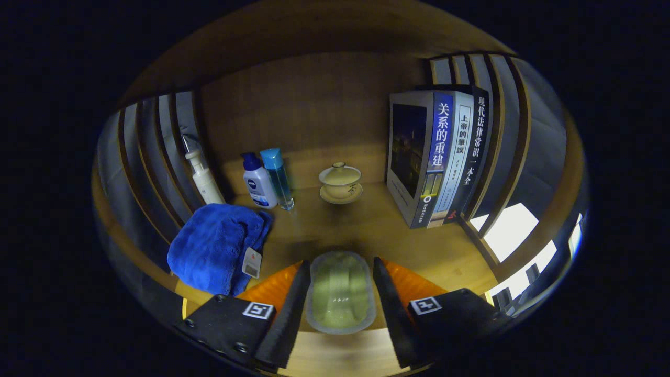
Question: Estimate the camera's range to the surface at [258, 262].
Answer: 23.5 centimetres

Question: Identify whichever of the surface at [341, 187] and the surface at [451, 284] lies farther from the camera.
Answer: The surface at [341, 187]

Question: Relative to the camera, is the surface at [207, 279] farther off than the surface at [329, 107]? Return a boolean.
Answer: False

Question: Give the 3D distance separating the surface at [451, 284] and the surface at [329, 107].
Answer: 44.2 centimetres

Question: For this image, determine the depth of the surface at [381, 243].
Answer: 27.2 centimetres

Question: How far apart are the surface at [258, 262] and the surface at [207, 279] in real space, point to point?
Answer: 9.8 centimetres

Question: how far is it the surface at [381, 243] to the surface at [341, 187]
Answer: 14.5 centimetres

